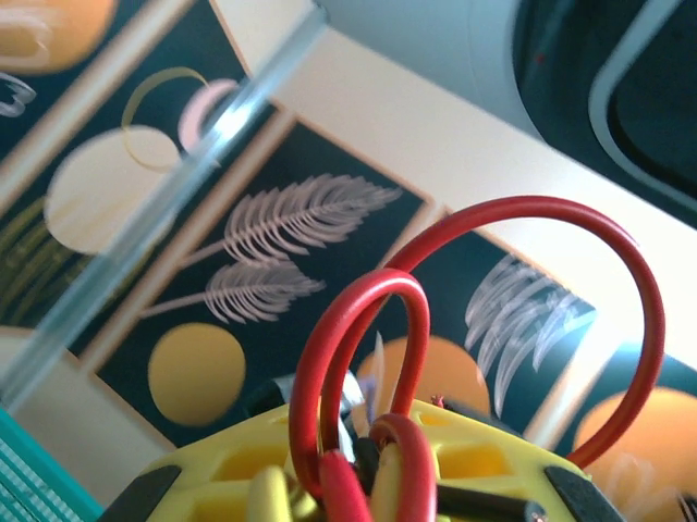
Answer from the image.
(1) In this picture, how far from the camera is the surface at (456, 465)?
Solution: 2.9 in
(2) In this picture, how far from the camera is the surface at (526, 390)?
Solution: 27.3 in
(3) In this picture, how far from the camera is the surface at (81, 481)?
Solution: 28.8 in
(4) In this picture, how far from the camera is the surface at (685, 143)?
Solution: 82.9 in
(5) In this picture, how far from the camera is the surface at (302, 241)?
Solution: 31.2 in
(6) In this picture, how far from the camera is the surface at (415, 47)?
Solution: 72.5 in
